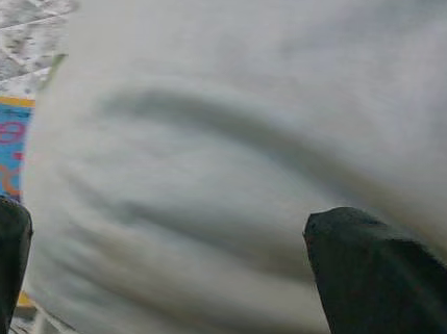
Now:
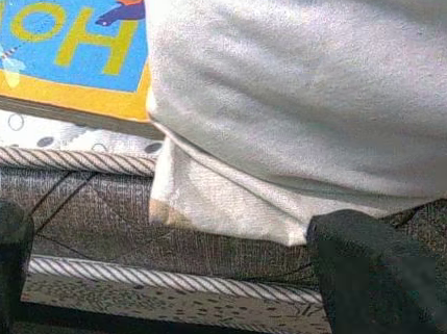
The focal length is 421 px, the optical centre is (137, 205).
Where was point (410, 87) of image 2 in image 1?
[202, 294]
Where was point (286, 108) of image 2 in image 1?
[126, 301]
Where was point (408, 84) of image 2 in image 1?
[201, 292]
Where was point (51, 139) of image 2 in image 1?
out of view
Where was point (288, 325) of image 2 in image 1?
out of view
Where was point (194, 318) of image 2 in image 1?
out of view
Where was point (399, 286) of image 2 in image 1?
on the gripper
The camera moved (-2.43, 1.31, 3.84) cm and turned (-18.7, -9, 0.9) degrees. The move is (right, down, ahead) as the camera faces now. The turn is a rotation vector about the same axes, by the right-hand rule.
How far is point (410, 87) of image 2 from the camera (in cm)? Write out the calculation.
In image 1: (202, 294)
Lens distortion: small
With the camera's turn undone = (202, 294) rotated by (18.7, 9, -0.9) degrees = (271, 154)
Parallax in x = 271 - 410 = -139 px
Pixels from centre = 271 - 137 = 134 px
Depth = (focal length * move right - pixels from centre * move ahead) / parallax = (421 * (-2.43) - 134 * 3.84) / (-139) = (-1023.03 - 514.56) / (-139) = -1537.59 / (-139) = 11.1 cm
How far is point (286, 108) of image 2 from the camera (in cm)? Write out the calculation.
In image 1: (126, 301)
Lens distortion: small
With the camera's turn undone = (126, 301) rotated by (18.7, 9, -0.9) degrees = (193, 161)
Parallax in x = 193 - 286 = -93 px
Pixels from centre = 193 - 137 = 56 px
Depth = (focal length * move right - pixels from centre * move ahead) / parallax = (421 * (-2.43) - 56 * 3.84) / (-93) = (-1023.03 - 215.04) / (-93) = -1238.07 / (-93) = 13.3 cm
